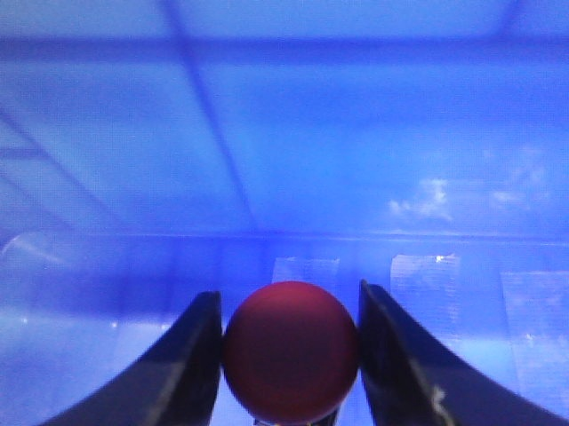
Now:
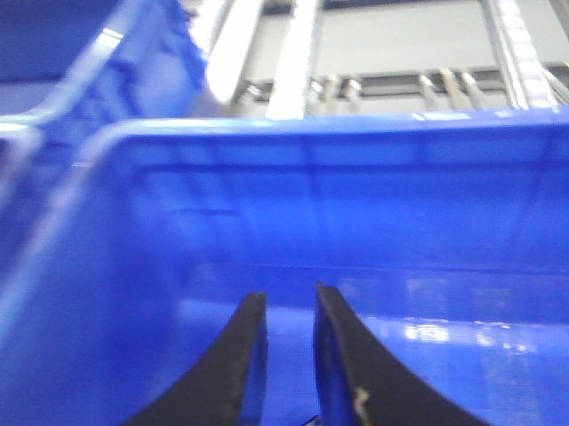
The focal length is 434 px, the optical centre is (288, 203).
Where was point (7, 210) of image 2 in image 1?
out of view
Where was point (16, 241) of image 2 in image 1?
out of view
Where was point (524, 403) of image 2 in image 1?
out of view
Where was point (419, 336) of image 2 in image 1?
hidden
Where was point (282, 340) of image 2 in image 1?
hidden
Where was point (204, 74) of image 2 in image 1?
out of view
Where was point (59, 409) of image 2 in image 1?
out of view
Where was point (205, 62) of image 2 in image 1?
out of view
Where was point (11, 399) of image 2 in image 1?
out of view
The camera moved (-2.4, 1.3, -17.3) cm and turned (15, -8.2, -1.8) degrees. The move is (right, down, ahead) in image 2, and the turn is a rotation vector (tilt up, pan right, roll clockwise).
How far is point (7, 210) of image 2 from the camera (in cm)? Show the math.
In image 1: out of view, so can't triangulate
Depth: about 26.0 cm
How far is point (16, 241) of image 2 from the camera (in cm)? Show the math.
In image 1: out of view, so can't triangulate
Depth: about 26.8 cm
